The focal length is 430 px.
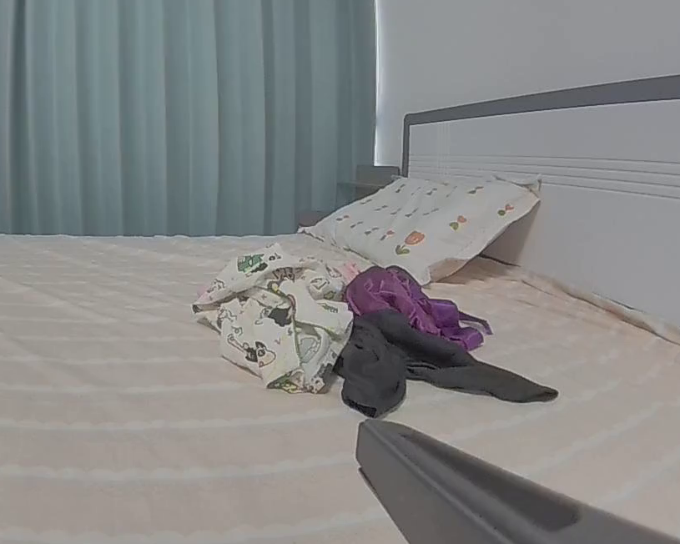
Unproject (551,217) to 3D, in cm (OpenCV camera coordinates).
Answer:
(51.6, -11.7, 107.1)

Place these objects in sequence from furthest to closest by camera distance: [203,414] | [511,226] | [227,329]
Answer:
1. [511,226]
2. [227,329]
3. [203,414]

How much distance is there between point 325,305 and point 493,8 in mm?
1076

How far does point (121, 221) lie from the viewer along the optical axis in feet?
5.489

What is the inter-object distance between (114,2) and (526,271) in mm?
1782

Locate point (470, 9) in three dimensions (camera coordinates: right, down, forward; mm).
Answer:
(464, -779, 1271)

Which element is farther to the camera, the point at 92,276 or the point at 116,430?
the point at 92,276

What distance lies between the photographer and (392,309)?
0.681 m

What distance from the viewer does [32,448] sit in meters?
0.333

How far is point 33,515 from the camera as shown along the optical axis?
264mm

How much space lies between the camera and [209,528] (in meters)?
0.313

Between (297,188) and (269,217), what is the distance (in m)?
0.182

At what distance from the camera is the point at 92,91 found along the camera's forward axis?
4.870 feet

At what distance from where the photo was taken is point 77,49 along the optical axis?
1413 mm

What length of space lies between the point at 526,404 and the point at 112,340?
1.895 feet

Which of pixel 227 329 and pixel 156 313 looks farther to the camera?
pixel 156 313

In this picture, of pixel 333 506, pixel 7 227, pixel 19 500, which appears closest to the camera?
pixel 19 500

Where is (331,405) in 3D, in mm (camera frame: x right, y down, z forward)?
(-4, 156, 524)

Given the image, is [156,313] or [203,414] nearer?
[203,414]

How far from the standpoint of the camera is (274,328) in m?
0.596

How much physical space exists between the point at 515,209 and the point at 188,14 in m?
1.453

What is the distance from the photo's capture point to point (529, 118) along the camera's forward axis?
3.641 ft

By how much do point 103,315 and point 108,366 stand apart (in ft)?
0.641
